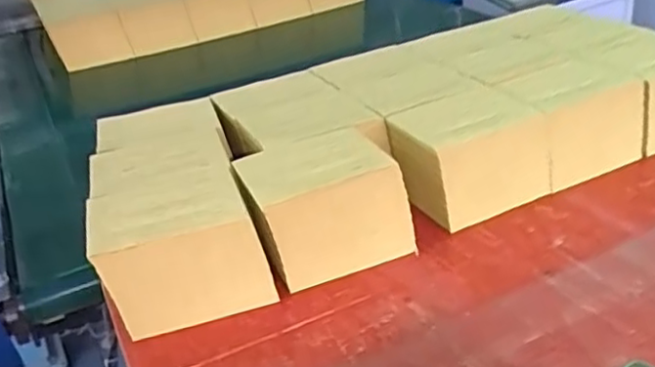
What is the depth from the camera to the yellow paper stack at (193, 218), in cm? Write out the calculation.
Edges: (128, 114), (198, 324)
Real size across the line of sight ~ 27.9 cm
Size in the image = sqrt((198 - 128)**2 + (324 - 114)**2) = 221 px
Focal length ~ 660 px
Distance from the camera = focal length * real size / size in the image = 660 * 27.9 / 221 = 83.3 cm
